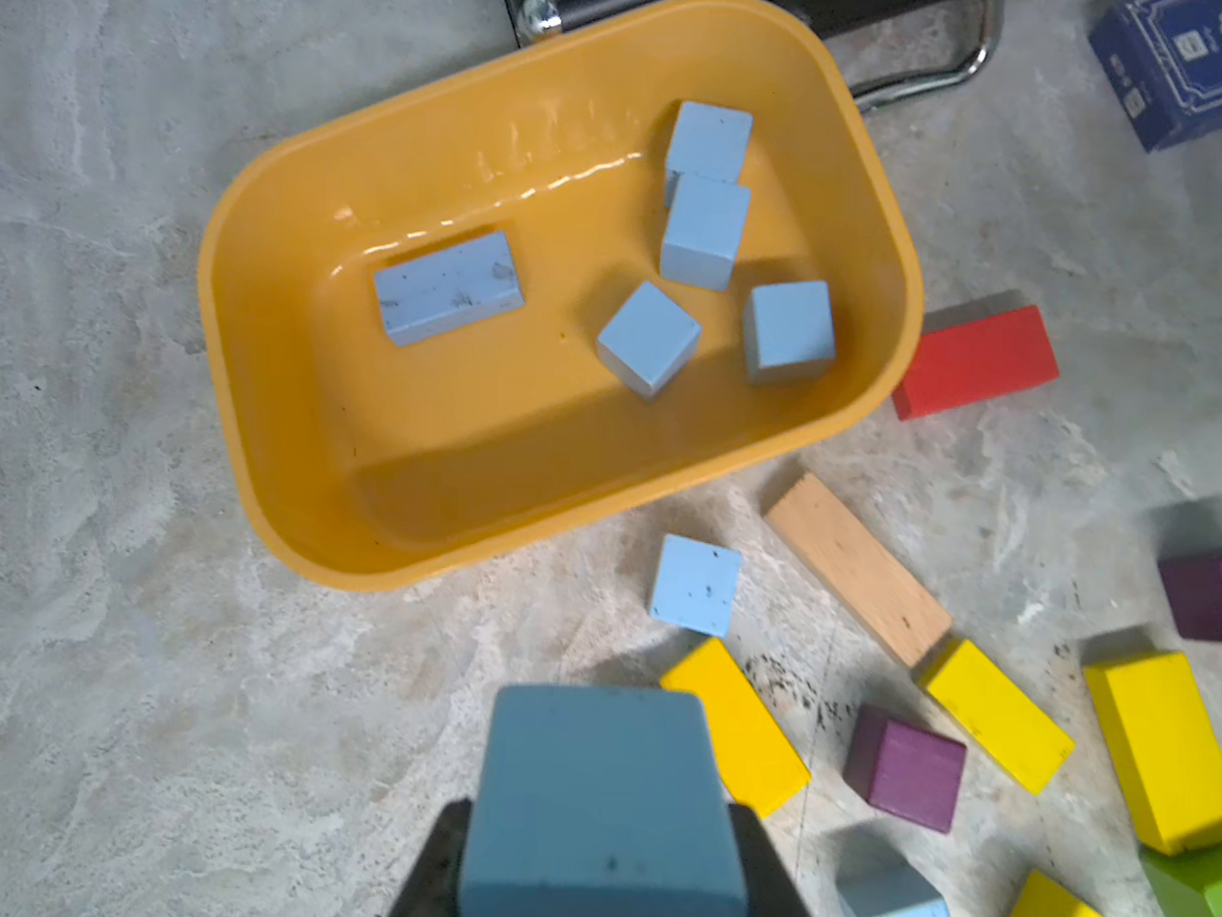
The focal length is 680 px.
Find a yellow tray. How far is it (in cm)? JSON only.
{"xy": [431, 454], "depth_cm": 29.5}
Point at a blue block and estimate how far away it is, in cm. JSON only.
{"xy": [451, 288], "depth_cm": 29.1}
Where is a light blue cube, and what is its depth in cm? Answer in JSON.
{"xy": [784, 313], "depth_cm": 26.4}
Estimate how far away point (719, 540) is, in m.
0.28
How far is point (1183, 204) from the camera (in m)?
0.29
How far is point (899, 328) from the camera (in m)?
0.23
